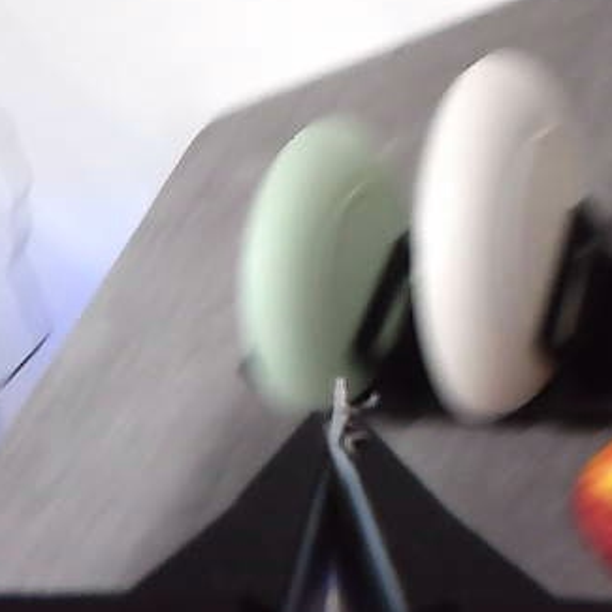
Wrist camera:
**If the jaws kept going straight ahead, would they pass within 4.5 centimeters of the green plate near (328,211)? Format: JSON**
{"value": false}

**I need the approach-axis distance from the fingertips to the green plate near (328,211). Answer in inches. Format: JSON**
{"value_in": 14.7}

